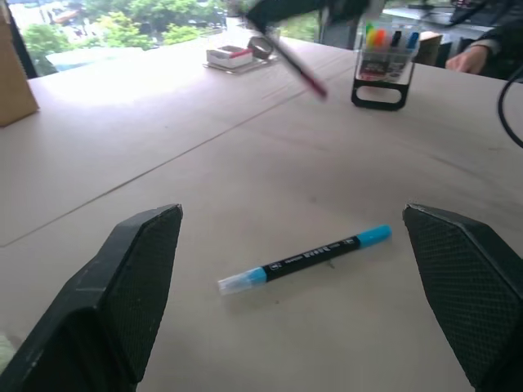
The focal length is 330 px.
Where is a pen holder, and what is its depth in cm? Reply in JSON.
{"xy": [384, 69], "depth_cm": 45.5}
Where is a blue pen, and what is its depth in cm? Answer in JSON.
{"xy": [257, 277], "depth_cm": 22.6}
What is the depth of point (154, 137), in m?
0.406
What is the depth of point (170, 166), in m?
0.353
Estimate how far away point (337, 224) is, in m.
0.278
